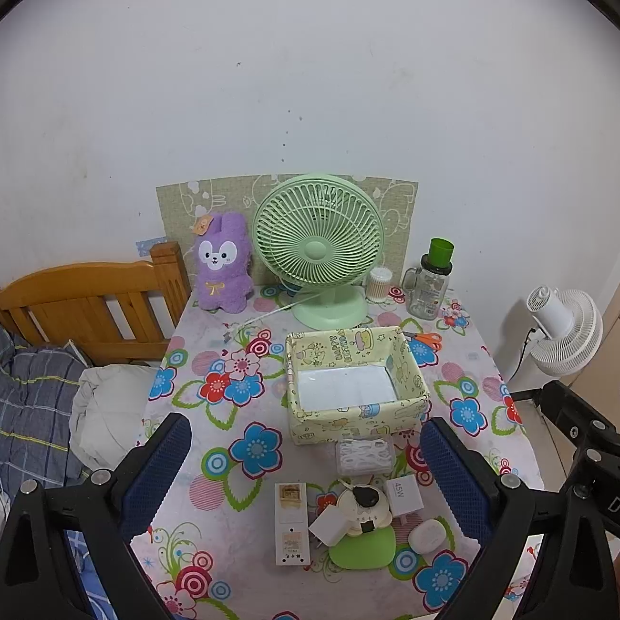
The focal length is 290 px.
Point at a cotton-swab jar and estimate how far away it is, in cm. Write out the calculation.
Pixel: (380, 284)
Opposite edges: (375, 303), (380, 267)
Size in pixels = √((380 − 375)² + (303 − 267)²) = 36 px
Real size ≈ 8.8 cm
Depth = focal length × real size / size in pixels = 290 × 8.8 / 36 = 70.9 cm
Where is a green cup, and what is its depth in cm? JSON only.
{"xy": [441, 253], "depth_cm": 53.7}
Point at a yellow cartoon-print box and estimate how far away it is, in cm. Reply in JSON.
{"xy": [356, 384], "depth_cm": 51.0}
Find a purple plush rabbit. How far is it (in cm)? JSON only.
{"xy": [223, 263], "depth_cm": 60.0}
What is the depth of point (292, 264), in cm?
48.2
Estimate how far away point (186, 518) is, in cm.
33.8
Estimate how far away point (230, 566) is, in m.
0.291
